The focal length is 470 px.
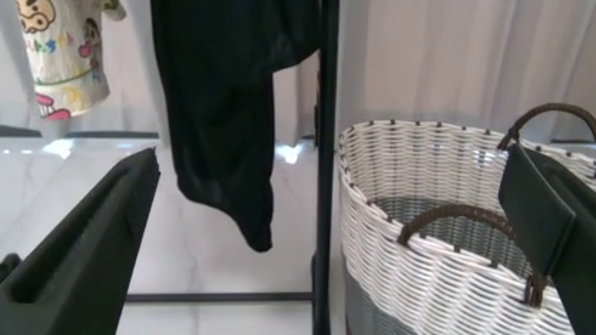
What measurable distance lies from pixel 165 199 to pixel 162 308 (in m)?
0.39

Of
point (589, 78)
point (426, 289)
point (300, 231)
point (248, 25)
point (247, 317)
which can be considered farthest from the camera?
point (589, 78)

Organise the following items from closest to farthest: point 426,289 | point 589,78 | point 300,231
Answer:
point 426,289 → point 300,231 → point 589,78

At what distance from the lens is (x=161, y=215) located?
126.0 centimetres

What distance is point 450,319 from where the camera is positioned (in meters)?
0.51

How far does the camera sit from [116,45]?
1441 millimetres

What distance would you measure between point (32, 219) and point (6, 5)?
0.64 meters

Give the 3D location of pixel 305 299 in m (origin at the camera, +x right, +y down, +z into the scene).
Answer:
(0.016, 0.288, 1.004)

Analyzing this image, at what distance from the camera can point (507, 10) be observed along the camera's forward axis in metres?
1.30

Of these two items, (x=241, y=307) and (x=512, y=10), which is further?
(x=512, y=10)

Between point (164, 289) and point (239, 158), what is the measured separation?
1.823 ft

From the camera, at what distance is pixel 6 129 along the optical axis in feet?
5.24

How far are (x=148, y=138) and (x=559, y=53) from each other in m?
1.33

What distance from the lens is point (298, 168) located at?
57.02 inches

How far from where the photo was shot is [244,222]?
0.70 m

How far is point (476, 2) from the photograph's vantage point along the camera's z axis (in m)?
1.30

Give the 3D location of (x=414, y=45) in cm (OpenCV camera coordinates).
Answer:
(34.3, -36.1, 137.6)

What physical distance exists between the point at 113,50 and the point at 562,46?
1352mm

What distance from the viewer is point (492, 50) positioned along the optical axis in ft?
4.51

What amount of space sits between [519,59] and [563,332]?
112.8 centimetres

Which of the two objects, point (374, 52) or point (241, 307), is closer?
point (241, 307)

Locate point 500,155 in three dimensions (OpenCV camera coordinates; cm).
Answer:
(32.0, -1.9, 73.4)

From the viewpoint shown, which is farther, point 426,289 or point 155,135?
point 155,135
